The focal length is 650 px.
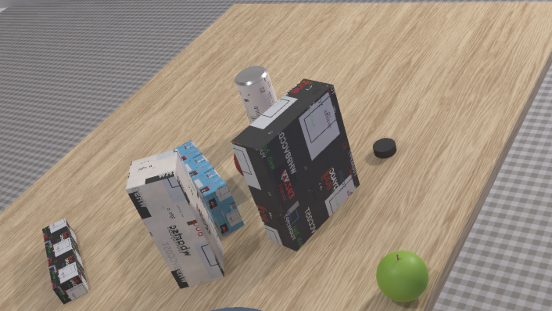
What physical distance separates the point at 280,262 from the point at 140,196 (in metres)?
0.24

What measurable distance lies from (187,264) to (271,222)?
0.472ft

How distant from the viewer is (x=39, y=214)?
1.29 meters

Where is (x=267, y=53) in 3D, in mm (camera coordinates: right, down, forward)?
(-20, -244, 1566)

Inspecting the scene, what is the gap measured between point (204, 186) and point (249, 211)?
10.6 centimetres

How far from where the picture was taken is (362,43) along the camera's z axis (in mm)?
1474

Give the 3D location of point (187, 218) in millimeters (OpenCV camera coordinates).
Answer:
(-128, 90, 932)

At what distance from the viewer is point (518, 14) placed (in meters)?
1.38

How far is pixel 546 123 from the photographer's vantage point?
242.0cm

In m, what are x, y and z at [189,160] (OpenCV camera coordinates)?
(-0.149, 0.009, 1.123)

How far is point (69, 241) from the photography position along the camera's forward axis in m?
1.13

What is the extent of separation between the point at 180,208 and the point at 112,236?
0.996 ft

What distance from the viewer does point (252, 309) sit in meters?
0.91

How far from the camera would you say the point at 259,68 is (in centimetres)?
125.3

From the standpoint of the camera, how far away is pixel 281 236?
1.01 metres

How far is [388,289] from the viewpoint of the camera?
2.779 ft

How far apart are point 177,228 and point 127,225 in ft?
0.90

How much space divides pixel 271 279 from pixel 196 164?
0.25 meters
